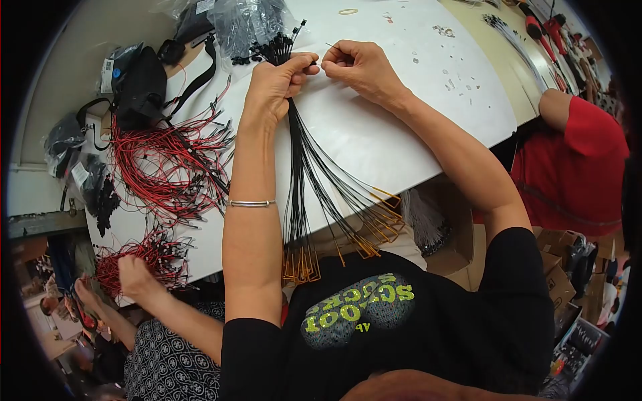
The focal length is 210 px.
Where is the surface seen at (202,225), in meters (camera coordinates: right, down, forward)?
(-0.199, 0.035, 0.298)

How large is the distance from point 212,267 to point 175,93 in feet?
1.139

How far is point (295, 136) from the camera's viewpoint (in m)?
0.273

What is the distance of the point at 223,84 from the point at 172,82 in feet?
0.502

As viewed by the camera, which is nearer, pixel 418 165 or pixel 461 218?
pixel 418 165

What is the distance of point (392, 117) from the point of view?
0.883 ft

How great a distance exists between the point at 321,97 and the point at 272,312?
30.1 cm

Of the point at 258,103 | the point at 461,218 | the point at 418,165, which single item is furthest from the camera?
the point at 461,218

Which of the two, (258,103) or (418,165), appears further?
(418,165)

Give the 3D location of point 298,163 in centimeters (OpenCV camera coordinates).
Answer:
(-3.4, -5.6, 27.7)

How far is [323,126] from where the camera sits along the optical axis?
27.7 centimetres

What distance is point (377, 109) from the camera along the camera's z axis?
27.1 cm

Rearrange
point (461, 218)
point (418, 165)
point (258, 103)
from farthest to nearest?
1. point (461, 218)
2. point (418, 165)
3. point (258, 103)

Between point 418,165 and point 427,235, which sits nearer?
point 418,165

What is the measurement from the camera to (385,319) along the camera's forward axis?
214 mm

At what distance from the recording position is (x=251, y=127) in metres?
0.213

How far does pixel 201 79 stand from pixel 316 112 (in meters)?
0.220

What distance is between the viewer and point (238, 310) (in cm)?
21.2

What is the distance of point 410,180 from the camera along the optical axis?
27.2 centimetres

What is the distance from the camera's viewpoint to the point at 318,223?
285mm

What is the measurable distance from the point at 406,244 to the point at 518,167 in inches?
17.48

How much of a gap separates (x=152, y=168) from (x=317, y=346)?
1.376 feet

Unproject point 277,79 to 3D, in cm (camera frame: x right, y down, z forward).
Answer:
(-5.4, -14.8, 20.7)
